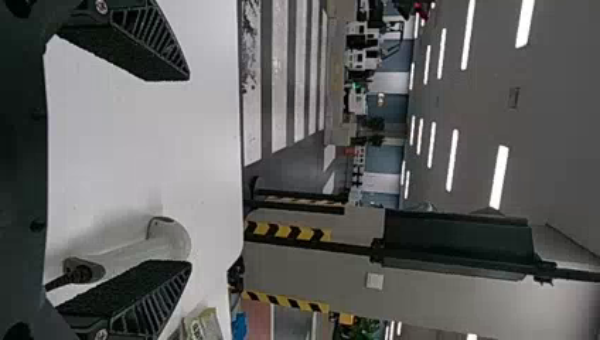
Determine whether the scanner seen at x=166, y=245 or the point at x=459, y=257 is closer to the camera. The scanner seen at x=166, y=245 is closest.
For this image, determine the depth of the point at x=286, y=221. The depth is 106 in.
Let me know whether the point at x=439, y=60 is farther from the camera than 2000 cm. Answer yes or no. no
